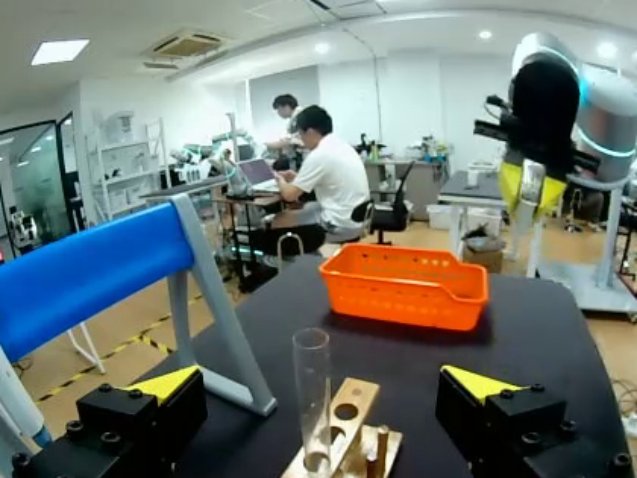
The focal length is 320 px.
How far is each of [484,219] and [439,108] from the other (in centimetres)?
246.4

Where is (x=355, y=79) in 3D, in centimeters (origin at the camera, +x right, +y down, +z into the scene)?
(64.6, -278.5, 511.3)

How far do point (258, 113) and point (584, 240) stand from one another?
6064 mm

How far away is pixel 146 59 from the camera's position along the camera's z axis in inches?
141.34

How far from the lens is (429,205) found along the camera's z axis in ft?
12.49

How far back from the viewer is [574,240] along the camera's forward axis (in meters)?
2.90

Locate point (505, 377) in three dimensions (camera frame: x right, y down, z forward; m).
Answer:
(0.263, 0.190, 0.365)

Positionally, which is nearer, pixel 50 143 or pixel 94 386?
pixel 94 386

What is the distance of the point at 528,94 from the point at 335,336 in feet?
1.46

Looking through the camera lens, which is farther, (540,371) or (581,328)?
(581,328)

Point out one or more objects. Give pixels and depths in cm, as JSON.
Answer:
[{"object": "tube", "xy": [314, 398], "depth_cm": 17.7}, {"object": "blue stand", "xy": [78, 275], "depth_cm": 21.0}]

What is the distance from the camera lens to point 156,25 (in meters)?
2.59

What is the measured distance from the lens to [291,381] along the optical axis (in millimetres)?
419

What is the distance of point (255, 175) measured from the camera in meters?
2.41

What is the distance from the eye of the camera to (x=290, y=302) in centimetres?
63.9

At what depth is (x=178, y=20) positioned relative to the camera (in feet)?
8.69

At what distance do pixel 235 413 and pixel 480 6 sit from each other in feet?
13.40

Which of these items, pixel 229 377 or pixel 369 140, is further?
pixel 369 140
